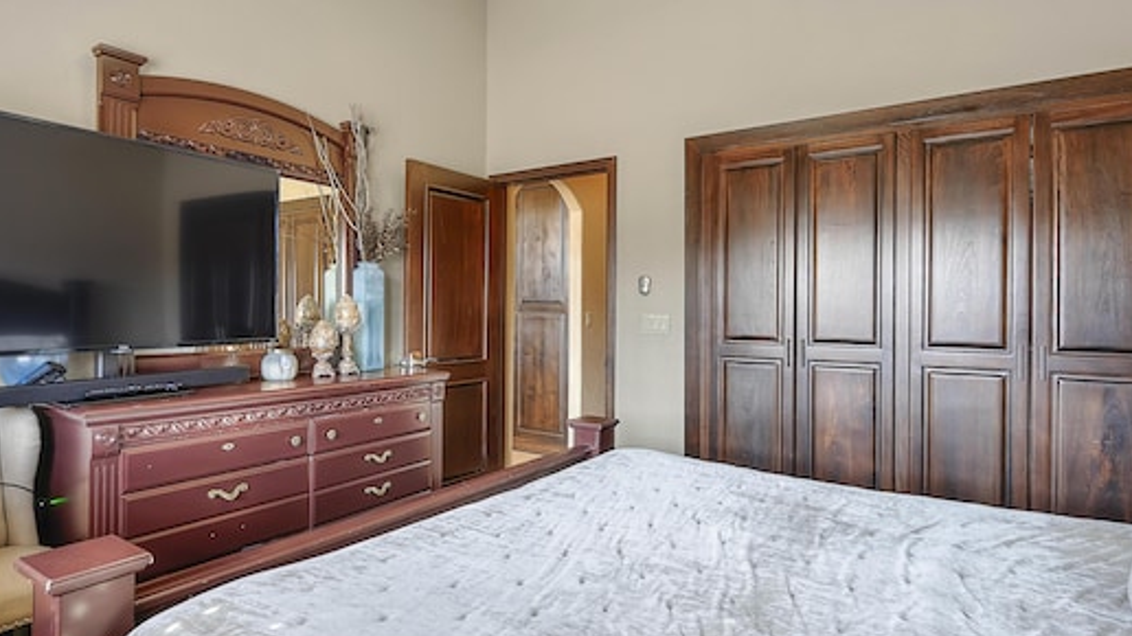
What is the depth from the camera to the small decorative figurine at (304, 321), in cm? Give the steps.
Edges: (311, 294), (301, 348)
Real span parallel to the image plane: about 27.9 cm
Apparent span = sqrt((311 - 301)^2 + (348 - 294)^2) = 55 px
Focal length: about 670 px
Depth = focal length * real span / apparent span = 670 * 27.9 / 55 = 339.9 cm
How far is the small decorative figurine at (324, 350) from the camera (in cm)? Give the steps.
Edges: (323, 319), (323, 379)
Real span parallel to the image plane: about 29.3 cm
Apparent span = 379 - 319 = 60 px
Depth = focal length * real span / apparent span = 670 * 29.3 / 60 = 327.2 cm
